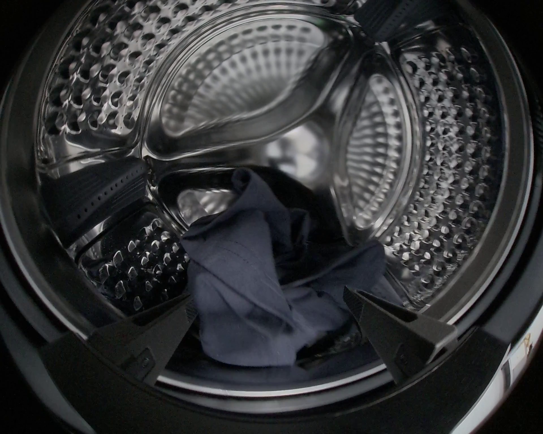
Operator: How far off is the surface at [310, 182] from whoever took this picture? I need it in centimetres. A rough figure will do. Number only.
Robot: 20
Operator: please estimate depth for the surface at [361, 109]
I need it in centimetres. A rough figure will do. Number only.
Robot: 16
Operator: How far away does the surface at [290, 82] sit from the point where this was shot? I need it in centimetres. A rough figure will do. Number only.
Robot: 15
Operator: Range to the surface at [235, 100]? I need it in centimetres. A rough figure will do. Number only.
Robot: 16
